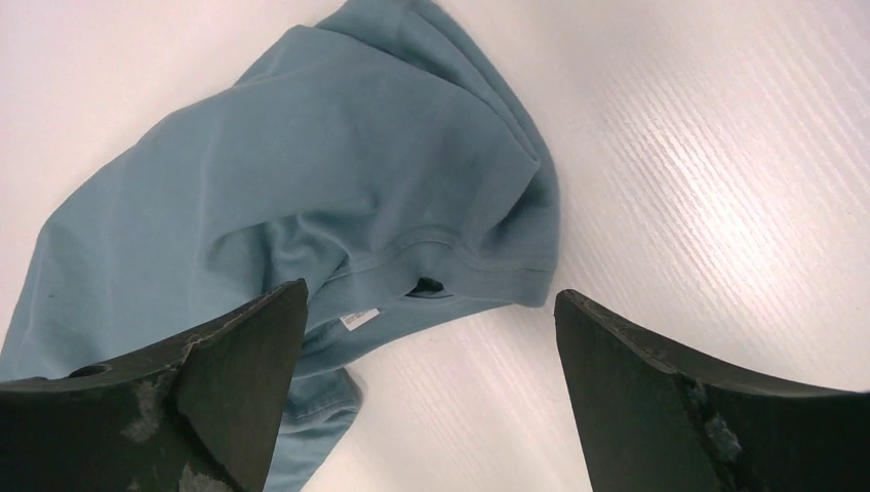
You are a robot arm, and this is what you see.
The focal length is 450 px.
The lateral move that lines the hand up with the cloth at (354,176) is 39 millimetres to the left.
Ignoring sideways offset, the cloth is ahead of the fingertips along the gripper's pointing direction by 88 millimetres.
